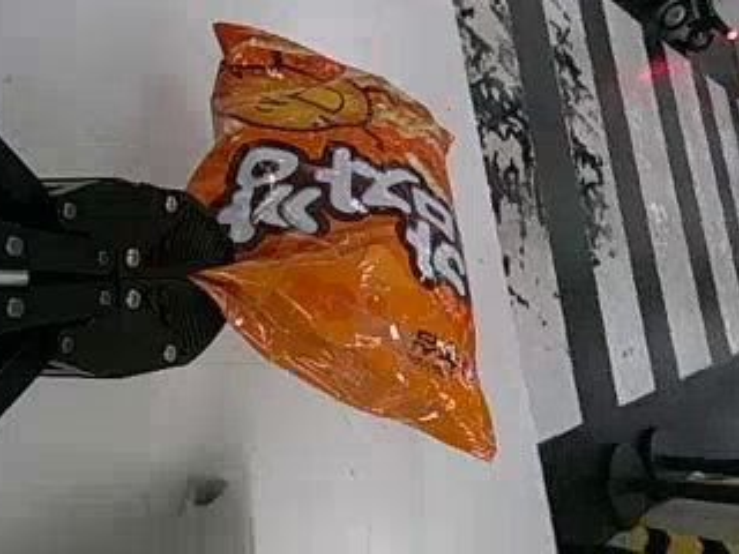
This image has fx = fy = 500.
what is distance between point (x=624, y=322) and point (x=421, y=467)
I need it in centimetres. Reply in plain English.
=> Around 223.2 centimeters.
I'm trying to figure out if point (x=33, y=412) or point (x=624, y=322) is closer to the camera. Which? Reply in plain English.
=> Point (x=33, y=412) is closer.
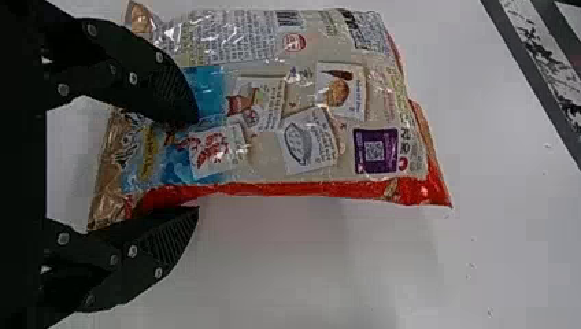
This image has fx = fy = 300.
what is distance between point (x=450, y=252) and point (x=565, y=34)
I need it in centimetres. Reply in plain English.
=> Around 303.4 centimeters.
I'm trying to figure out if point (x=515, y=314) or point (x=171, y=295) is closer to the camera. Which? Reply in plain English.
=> Point (x=171, y=295) is closer.
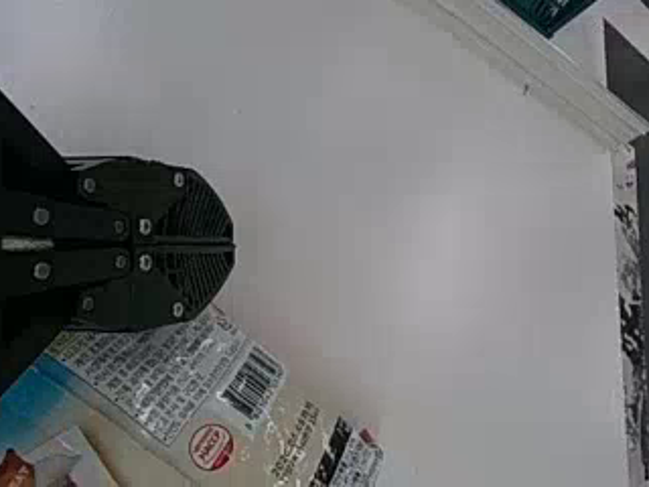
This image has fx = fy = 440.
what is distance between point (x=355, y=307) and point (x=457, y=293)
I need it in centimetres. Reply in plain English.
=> Around 8.5 centimeters.
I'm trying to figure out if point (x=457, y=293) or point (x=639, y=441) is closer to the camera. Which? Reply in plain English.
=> Point (x=457, y=293) is closer.
